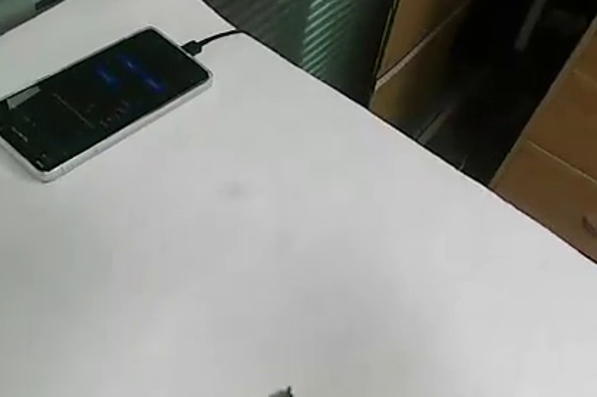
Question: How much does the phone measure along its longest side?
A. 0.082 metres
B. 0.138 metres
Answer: B

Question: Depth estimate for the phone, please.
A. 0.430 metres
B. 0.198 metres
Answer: A

